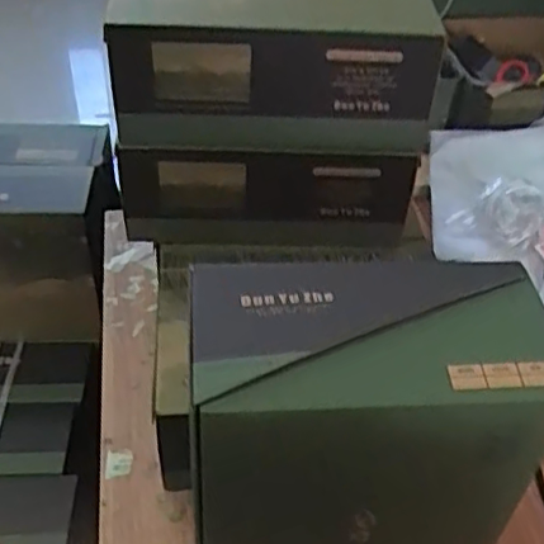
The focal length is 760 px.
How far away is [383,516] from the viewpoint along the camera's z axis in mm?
586

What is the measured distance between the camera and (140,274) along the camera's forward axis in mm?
1041

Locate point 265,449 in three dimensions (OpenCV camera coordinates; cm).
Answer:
(-0.4, 11.7, 49.3)

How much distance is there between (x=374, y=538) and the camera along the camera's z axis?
60.3 cm

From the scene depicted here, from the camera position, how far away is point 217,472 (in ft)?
1.647

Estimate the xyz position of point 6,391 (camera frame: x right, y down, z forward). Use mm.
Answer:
(-408, 184, 1176)

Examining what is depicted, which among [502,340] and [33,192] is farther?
[33,192]

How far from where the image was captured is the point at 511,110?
1236 mm

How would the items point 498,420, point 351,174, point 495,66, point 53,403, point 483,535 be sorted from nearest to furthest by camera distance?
point 498,420 → point 483,535 → point 351,174 → point 53,403 → point 495,66

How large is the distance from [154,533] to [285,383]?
1.198 ft

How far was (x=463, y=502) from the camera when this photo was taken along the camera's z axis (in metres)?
0.577

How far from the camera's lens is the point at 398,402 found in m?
0.478

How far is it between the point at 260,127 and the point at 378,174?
146 mm

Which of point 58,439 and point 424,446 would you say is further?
point 58,439

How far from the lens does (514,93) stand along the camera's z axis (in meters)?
1.235

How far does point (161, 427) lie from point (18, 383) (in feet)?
1.848

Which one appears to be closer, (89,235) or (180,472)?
(180,472)

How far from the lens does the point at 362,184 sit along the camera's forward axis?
843 millimetres

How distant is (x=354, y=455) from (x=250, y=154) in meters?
0.392

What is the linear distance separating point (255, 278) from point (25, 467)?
0.682m

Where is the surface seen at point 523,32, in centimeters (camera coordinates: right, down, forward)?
(47.3, -45.1, 143.4)

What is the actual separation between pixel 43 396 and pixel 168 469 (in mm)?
507

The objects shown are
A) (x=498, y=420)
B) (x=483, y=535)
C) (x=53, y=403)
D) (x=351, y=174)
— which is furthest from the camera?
(x=53, y=403)
